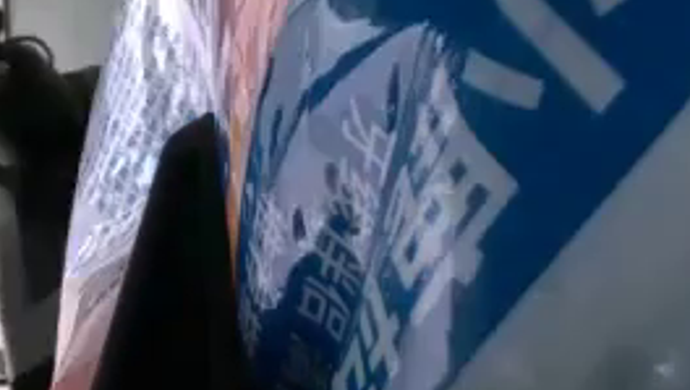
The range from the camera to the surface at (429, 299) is 6.4 cm.
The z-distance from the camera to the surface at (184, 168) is 10.0 cm.
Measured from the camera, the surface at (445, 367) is 6.3 cm away.
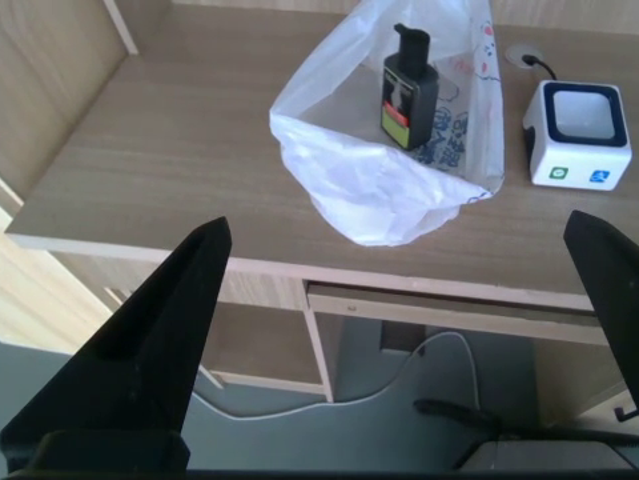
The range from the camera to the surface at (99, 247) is 46.4 cm.
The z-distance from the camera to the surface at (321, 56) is 38.2 cm.
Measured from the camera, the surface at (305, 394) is 103.8 cm away.
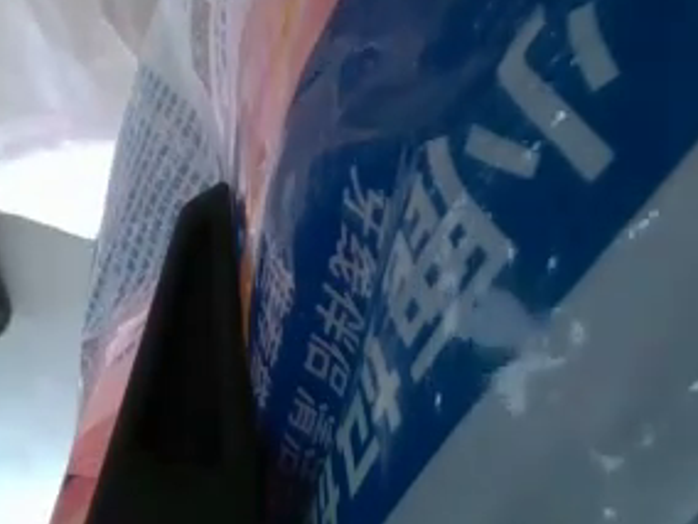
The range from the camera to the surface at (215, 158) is 11.6 cm.
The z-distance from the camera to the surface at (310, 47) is 8.3 cm.
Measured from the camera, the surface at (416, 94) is 6.9 cm away.
